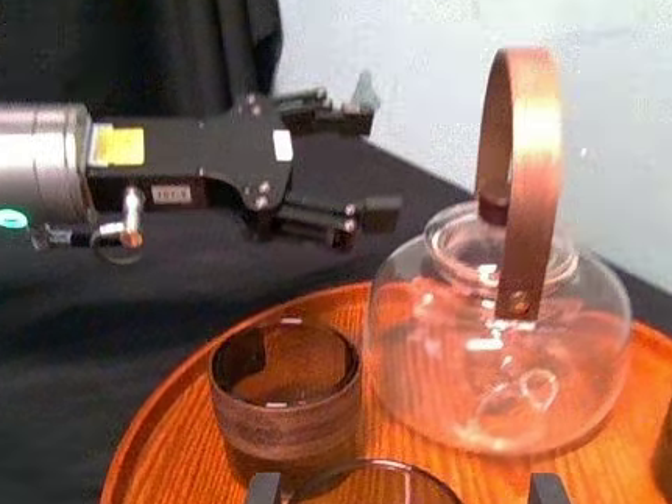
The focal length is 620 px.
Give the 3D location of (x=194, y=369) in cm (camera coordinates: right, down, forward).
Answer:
(-8.1, 6.8, 35.7)

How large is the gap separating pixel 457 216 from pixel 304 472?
0.490 feet

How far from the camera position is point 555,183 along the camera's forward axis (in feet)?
0.759

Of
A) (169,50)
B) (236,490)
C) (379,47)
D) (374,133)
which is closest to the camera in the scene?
(236,490)

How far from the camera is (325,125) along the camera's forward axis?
0.358m

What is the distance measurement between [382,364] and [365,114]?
0.464 ft

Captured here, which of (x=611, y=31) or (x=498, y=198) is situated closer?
(x=498, y=198)

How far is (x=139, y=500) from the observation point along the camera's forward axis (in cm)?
28.3

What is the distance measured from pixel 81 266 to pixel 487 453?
0.363 meters

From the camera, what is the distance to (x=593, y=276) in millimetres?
300

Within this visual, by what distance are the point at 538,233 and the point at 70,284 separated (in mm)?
372

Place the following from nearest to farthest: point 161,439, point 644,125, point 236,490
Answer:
point 236,490, point 161,439, point 644,125

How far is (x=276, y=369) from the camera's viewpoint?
32.1cm

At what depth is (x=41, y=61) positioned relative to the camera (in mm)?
812

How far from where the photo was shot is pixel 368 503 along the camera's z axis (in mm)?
230

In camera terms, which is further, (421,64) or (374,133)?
(374,133)

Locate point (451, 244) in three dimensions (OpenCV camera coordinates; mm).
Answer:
(57, -4, 302)

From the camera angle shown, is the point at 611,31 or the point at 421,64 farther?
the point at 421,64

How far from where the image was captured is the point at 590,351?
0.899 ft

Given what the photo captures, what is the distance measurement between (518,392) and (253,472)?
0.124 m

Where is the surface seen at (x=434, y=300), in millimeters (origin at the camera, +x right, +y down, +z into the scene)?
(47, 23, 289)

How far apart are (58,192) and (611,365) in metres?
0.270

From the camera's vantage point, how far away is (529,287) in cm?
25.0
